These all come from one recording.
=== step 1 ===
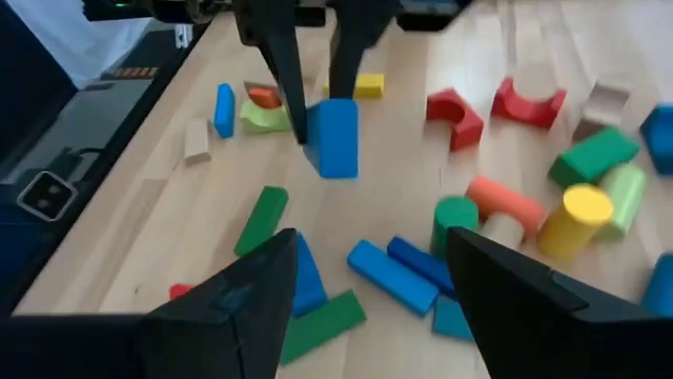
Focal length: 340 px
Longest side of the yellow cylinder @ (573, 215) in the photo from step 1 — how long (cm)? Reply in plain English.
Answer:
A ruler laid along the yellow cylinder @ (573, 215) in the photo from step 1 would read about 7 centimetres.
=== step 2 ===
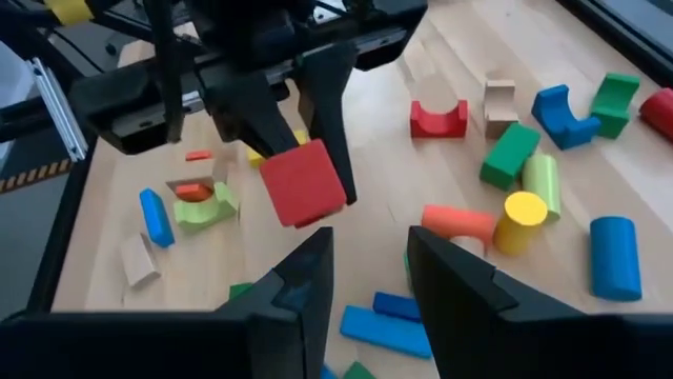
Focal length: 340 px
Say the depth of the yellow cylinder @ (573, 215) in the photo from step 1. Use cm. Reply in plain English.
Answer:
Looking through the camera, the yellow cylinder @ (573, 215) in the photo from step 1 is about 23 centimetres away.
